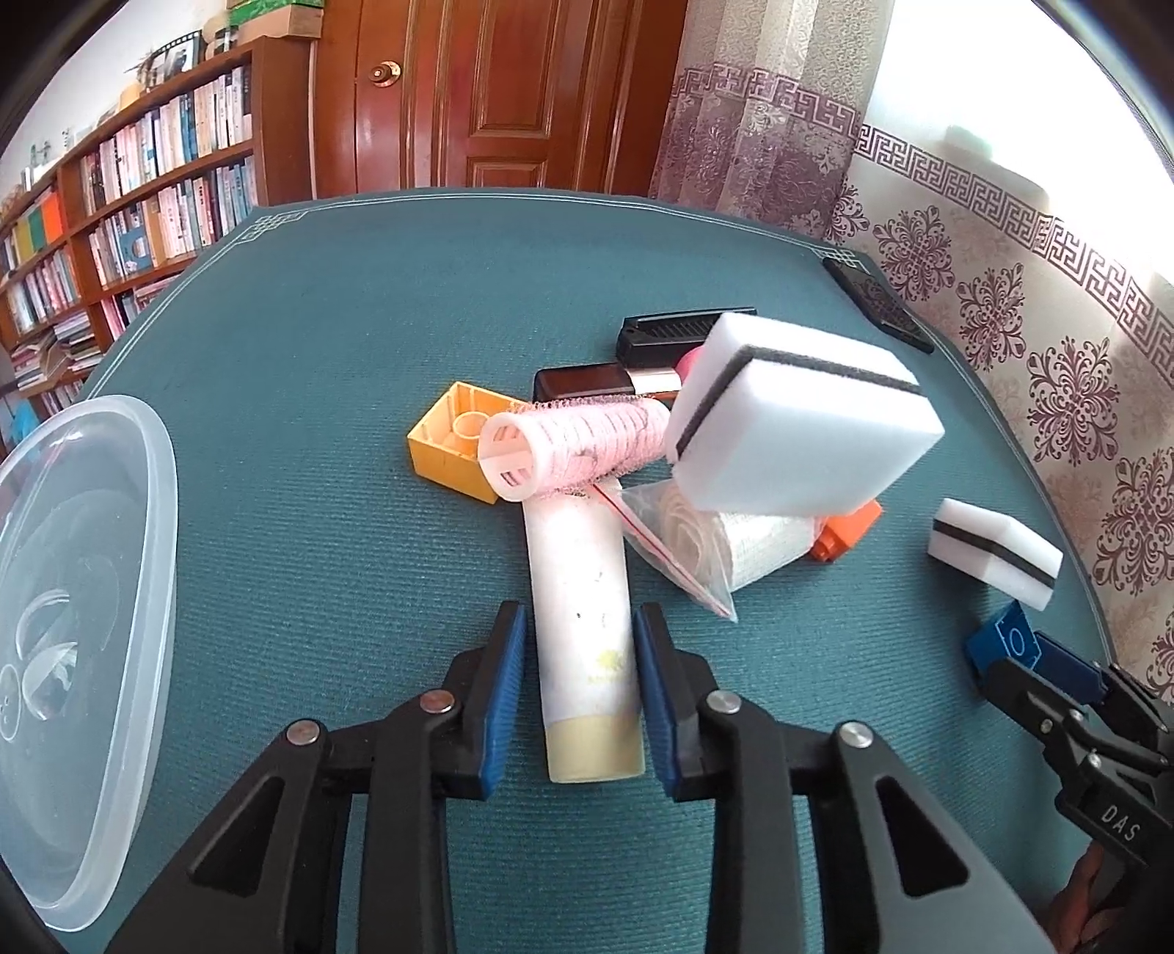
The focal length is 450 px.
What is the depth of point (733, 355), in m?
0.087
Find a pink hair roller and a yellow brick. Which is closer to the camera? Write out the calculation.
Pink hair roller: at (580, 455), depth ≈ 12.0 cm
Yellow brick: at (450, 448), depth ≈ 14.1 cm
Compare the depths: 12.0 < 14.1
Answer: pink hair roller
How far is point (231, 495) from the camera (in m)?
0.138
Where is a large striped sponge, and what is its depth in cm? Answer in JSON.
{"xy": [799, 432], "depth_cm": 8.6}
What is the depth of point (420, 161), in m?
0.807
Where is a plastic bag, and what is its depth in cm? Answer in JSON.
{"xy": [704, 535], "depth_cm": 11.6}
